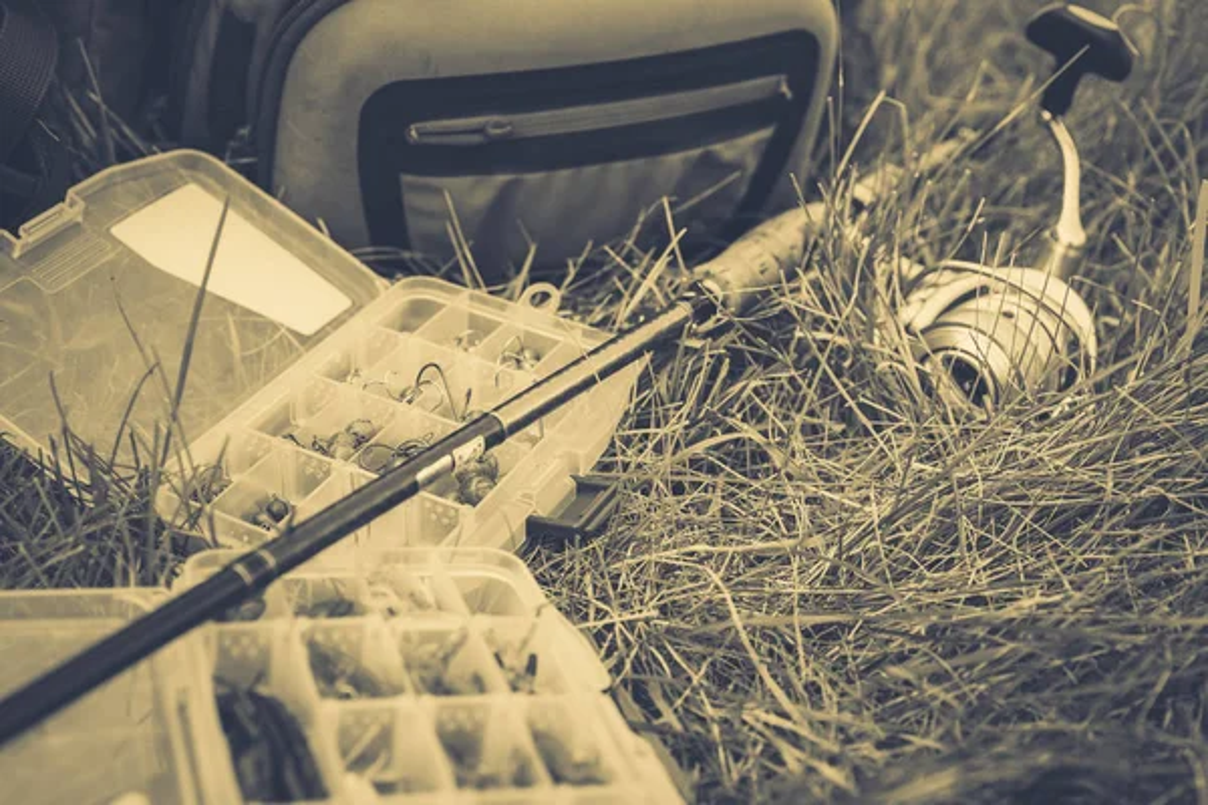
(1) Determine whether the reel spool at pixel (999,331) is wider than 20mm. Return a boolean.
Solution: true
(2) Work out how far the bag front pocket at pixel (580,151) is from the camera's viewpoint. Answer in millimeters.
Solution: 660mm
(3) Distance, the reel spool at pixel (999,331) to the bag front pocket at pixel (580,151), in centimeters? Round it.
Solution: 16cm
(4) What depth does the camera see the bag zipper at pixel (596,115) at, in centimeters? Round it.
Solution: 65cm
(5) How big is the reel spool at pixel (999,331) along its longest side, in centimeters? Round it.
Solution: 7cm
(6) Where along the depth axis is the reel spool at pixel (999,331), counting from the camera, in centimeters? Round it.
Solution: 62cm
